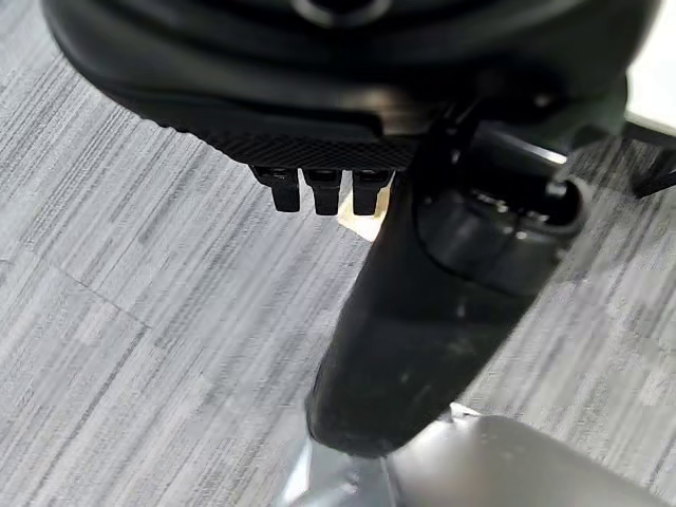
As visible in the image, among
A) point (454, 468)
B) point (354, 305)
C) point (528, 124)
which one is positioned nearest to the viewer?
point (528, 124)

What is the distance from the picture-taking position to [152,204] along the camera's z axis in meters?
0.601

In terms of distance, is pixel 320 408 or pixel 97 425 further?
pixel 97 425

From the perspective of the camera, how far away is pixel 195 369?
1.909 ft

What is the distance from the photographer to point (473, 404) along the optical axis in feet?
1.947

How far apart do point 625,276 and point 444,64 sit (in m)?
0.779

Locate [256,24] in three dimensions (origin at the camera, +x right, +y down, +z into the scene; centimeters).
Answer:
(-1.2, -3.1, 4.1)

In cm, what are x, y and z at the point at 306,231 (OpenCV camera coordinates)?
(-8.6, -6.4, 60.5)

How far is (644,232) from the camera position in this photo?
633 mm

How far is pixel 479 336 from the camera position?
0.062 m

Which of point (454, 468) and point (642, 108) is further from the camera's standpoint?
point (642, 108)

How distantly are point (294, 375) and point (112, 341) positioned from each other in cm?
33.2

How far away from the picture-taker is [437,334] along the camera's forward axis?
63 mm

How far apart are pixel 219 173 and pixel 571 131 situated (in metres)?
0.645

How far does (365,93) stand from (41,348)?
790 mm

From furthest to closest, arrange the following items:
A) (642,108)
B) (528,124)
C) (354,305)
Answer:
(642,108)
(354,305)
(528,124)

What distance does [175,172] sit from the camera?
0.606 meters

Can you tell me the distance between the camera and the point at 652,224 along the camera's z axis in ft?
2.084

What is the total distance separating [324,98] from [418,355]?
5.1cm

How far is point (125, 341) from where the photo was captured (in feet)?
1.907

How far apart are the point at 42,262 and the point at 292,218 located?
0.462 meters

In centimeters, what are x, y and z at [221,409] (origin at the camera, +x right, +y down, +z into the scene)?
(-23.5, 25.7, 57.8)

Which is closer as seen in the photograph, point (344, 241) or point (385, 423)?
point (385, 423)
